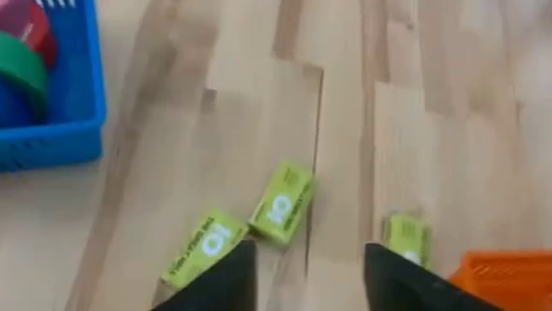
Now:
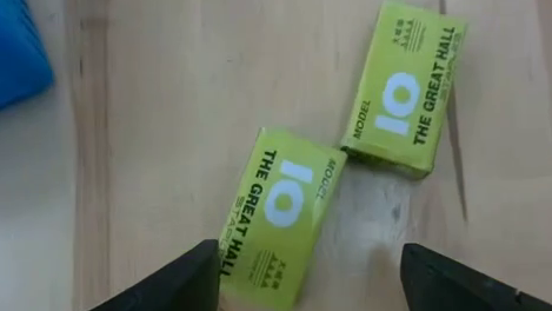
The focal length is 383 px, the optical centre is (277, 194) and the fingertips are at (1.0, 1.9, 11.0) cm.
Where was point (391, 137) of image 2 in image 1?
[272, 224]
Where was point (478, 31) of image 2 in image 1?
[328, 184]
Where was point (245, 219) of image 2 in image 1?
[190, 248]
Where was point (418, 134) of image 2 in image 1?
[285, 226]
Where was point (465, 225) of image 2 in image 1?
[305, 281]
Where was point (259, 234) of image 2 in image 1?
[196, 256]
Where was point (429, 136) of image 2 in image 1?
[290, 227]
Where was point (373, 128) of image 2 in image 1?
[265, 218]
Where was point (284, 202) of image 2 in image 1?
[212, 243]
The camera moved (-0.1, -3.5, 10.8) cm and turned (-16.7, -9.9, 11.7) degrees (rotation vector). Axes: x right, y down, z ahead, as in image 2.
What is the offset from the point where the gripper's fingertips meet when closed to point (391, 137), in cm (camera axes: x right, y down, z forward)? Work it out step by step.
Match in image 1: (272, 224)
Lens distortion: small
Without the rotation = (272, 224) rotated by (16.7, 9.9, -11.7) degrees = (334, 105)
Shift in x = 334 - 391 = -57 px
Pixels from centre = 334 - 277 = 57 px
Depth = (focal length * move right - pixels from centre * move ahead) / shift = (383 * (-0.1) - 57 * 10.8) / (-57) = (-38.3 - 615.6) / (-57) = -653.9 / (-57) = 11.5 cm
Right of the camera = (x - centre x) * depth / focal length = (391 - 277) * 11.5 / 383 = 3.4 cm
Down from the camera = (y - centre y) * depth / focal length = (137 - 194) * 11.5 / 383 = -1.7 cm
Offset = (right, down, depth) - fingertips = (3.4, -1.7, 11.5) - (1.0, 1.9, 11.0) = (2.4, -3.6, 0.5) cm
Would closing now pinch that exact spot? no
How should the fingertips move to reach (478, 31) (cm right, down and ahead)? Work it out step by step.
Match in image 1: (328, 184)
Lens distortion: small
Without the rotation = (328, 184) rotated by (16.7, 9.9, -11.7) degrees = (387, 47)
Shift in x = 387 - 478 = -91 px
Pixels from centre = 387 - 277 = 110 px
Depth = (focal length * move right - pixels from centre * move ahead) / shift = (383 * (-0.1) - 110 * 10.8) / (-91) = (-38.3 - 1188) / (-91) = -1226.3 / (-91) = 13.5 cm
Right of the camera = (x - centre x) * depth / focal length = (478 - 277) * 13.5 / 383 = 7.1 cm
Down from the camera = (y - centre y) * depth / focal length = (31 - 194) * 13.5 / 383 = -5.7 cm
Offset = (right, down, depth) - fingertips = (7.1, -5.7, 13.5) - (1.0, 1.9, 11.0) = (6.1, -7.6, 2.5) cm
Would closing now pinch that exact spot? no
